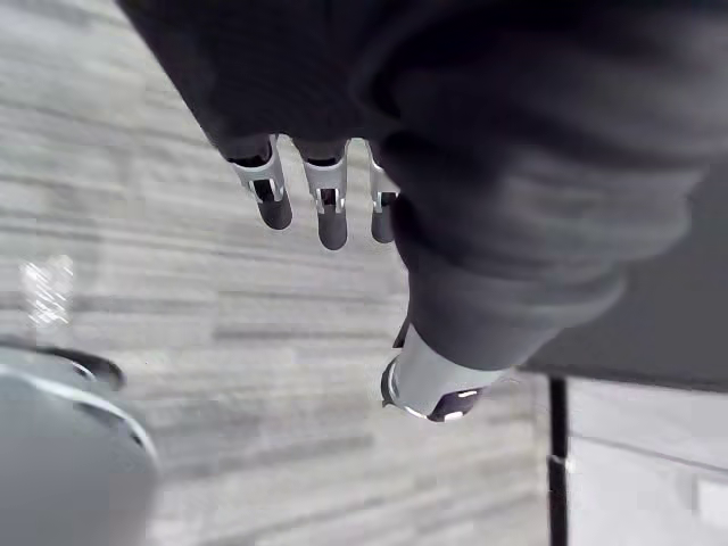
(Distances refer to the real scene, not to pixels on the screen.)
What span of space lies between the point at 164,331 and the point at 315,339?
240 mm

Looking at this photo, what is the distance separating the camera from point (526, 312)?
0.079 metres

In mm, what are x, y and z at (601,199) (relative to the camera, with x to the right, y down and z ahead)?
(37, -14, 56)

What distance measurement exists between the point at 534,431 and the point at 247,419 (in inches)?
29.93

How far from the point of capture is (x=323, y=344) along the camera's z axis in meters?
0.643

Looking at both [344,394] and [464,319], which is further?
[344,394]

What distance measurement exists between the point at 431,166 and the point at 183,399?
1.940ft

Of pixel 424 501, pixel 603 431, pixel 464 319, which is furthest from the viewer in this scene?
pixel 603 431

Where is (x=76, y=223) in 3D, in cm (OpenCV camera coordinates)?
(-41.9, -8.8, 48.6)

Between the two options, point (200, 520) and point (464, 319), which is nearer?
point (464, 319)

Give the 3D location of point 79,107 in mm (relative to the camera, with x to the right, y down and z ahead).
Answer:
(-429, -259, 498)

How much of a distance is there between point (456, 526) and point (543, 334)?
0.873 meters

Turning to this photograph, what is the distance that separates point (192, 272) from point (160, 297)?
5.8 centimetres

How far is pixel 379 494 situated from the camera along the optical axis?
0.677 m

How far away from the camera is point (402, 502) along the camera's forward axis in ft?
2.306

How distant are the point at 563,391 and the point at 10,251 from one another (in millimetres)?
1234

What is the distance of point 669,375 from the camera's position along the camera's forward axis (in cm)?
44.3

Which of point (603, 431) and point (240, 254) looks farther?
point (603, 431)

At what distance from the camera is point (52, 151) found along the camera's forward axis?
47.9cm

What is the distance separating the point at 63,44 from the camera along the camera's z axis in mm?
495

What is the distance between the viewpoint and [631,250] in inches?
2.52

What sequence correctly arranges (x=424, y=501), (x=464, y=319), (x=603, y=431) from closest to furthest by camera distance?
(x=464, y=319)
(x=424, y=501)
(x=603, y=431)

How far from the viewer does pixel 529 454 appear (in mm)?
919
